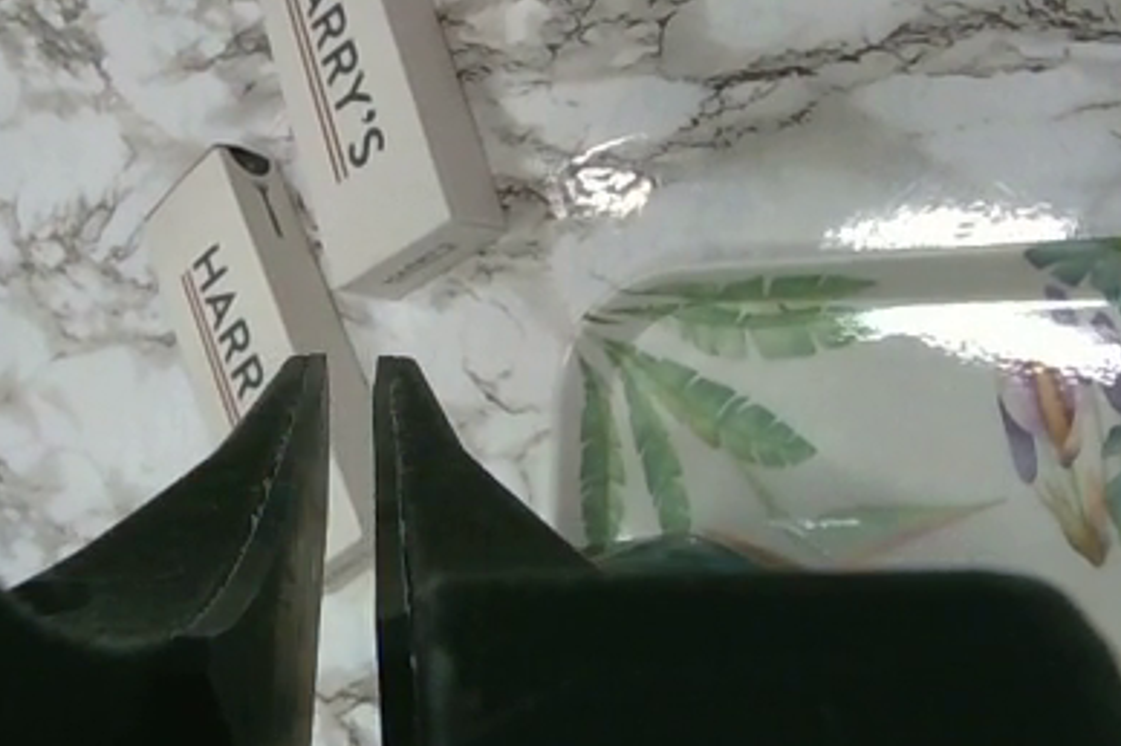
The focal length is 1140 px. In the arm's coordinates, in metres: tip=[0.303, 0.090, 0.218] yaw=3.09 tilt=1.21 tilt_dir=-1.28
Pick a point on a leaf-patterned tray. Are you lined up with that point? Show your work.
Leaf-patterned tray: pixel (1073, 414)
Spot straight below the gripper: (884, 424)
Error right in the picture: about 0.044 m
Error up in the picture: about 0.000 m
Picture right, in the arm's axes = (cos(yaw), sin(yaw)) = (cos(3.09), sin(3.09)) = (-0.999, 0.052)
Picture up, in the arm's axes = (-sin(yaw), cos(yaw)) = (-0.052, -0.999)
Move = error right * picture right + error up * picture up = 0.044 * (-0.999, 0.052) + 0.000 * (-0.052, -0.999) = (-0.044, 0.002) m
New position = tip + move = (0.303, 0.090) + (-0.044, 0.002) = (0.259, 0.092) m
Length of the move = sqrt((-0.044)^2 + 0.002^2) = 0.044 m
Lined up (within 0.02 m)? 0.044 >= 0.02, so no
